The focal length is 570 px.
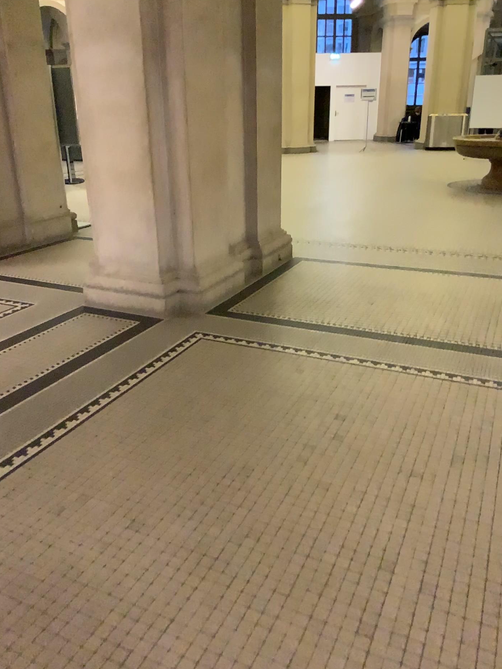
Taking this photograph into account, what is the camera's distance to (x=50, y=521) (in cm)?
203

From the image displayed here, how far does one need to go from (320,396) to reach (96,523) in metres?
1.29

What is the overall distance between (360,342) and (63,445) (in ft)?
6.06

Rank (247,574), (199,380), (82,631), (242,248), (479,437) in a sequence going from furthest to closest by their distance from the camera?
1. (242,248)
2. (199,380)
3. (479,437)
4. (247,574)
5. (82,631)

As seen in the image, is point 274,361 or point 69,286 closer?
point 274,361

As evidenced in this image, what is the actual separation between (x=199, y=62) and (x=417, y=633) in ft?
11.6

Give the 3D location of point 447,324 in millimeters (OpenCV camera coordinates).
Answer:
(1290, -69, 3770)

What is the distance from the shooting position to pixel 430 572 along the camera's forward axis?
1.80m

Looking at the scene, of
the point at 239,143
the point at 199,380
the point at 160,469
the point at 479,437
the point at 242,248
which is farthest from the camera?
the point at 242,248

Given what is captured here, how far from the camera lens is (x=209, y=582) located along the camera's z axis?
5.77ft

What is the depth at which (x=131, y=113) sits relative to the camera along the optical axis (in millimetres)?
3664

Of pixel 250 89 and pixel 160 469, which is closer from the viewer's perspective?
pixel 160 469

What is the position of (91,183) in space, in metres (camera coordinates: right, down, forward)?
(-1.13, -1.07, 4.04)

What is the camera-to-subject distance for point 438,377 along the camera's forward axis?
305cm

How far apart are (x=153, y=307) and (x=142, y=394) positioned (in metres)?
1.18

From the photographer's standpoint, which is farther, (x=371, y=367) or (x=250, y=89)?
(x=250, y=89)

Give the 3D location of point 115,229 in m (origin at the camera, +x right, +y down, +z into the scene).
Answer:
(-0.96, -0.74, 4.03)

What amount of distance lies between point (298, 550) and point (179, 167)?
272 cm

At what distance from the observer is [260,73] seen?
15.1ft

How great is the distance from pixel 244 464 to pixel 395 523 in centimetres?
65

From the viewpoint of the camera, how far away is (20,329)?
3.78 m

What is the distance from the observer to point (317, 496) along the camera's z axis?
2.14m

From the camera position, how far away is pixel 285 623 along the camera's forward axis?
1622 millimetres
